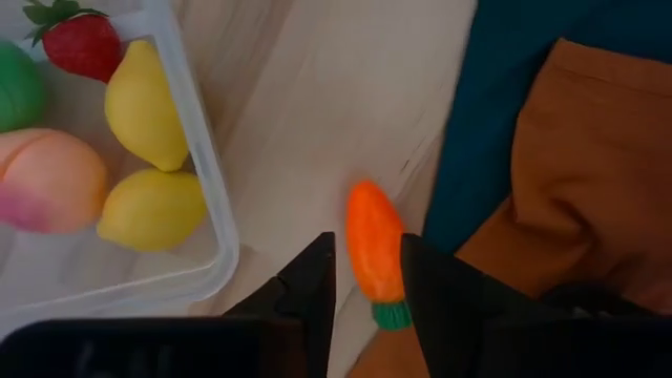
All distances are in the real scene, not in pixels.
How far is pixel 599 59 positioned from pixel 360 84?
139 millimetres

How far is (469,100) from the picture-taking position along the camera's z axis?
7.99 inches

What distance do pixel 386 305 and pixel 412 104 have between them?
0.394 feet

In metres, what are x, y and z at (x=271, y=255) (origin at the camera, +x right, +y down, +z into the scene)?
(-0.044, 0.041, 0.222)

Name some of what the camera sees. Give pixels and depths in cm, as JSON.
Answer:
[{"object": "tupperware", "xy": [206, 200], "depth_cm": 17.3}, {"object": "carrot", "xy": [375, 252], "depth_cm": 19.0}]

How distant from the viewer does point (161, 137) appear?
0.155m

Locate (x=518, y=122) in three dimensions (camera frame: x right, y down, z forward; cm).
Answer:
(10.8, -4.2, 20.2)

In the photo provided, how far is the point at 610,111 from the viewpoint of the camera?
203 millimetres

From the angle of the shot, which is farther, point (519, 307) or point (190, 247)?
point (190, 247)

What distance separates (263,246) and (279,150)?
63 millimetres

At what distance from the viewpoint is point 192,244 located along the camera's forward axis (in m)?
0.216

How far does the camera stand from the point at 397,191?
0.217m

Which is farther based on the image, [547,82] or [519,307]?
[547,82]

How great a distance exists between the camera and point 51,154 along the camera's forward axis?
0.155 metres

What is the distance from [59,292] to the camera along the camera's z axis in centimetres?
21.7

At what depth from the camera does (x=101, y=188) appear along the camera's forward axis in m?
0.174

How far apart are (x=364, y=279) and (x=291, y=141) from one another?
92 millimetres
